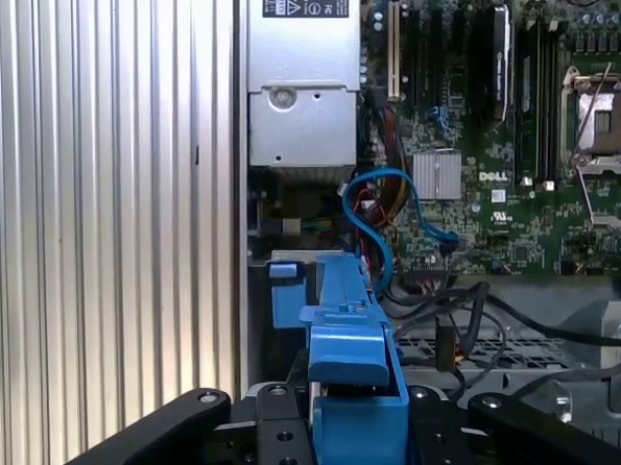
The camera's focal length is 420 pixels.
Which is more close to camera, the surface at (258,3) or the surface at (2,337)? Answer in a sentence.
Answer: Checking the surface at (258,3) against the surface at (2,337), the one with less depth is the surface at (258,3).
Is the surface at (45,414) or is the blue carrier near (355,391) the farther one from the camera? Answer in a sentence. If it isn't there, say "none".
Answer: Looking at the surface at (45,414) and the blue carrier near (355,391), the one further back is the surface at (45,414).
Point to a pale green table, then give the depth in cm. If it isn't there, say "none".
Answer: none
